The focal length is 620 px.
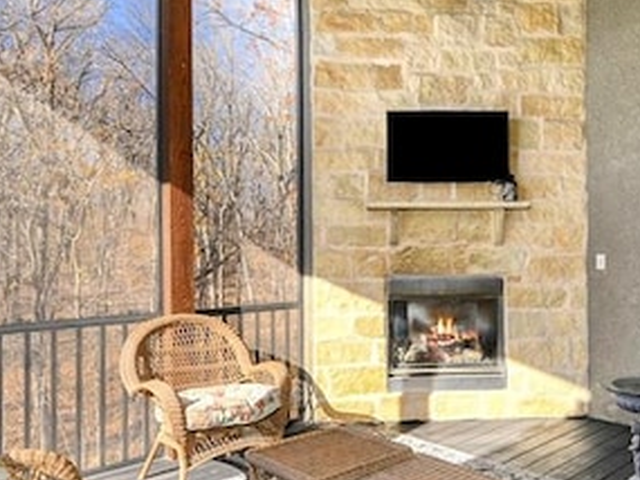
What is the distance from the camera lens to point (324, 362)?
425 centimetres

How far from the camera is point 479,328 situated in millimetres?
4273

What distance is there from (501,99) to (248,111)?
1.72 m

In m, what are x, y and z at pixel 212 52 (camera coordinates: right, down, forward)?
(-0.62, -1.16, 4.14)

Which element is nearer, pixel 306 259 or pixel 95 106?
pixel 95 106

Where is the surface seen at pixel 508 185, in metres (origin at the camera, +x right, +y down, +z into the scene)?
(1.31, -0.37, 4.08)

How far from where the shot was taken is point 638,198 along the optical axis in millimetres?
3764

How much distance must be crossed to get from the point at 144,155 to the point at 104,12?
79cm

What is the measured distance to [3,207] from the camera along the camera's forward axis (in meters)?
3.44

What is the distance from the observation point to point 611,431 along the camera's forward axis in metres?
3.66

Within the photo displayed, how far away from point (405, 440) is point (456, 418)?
0.56 meters

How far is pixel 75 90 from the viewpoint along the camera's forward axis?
3650mm

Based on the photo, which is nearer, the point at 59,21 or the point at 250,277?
the point at 59,21

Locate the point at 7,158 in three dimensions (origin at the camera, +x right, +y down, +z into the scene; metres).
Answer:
(-1.50, -0.39, 3.46)

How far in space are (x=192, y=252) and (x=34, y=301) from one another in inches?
32.4

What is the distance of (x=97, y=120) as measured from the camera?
3714 millimetres

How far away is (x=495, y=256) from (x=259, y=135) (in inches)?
70.8

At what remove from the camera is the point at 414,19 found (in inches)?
168

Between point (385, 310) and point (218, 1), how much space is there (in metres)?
2.28

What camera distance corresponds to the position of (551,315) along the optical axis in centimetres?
409
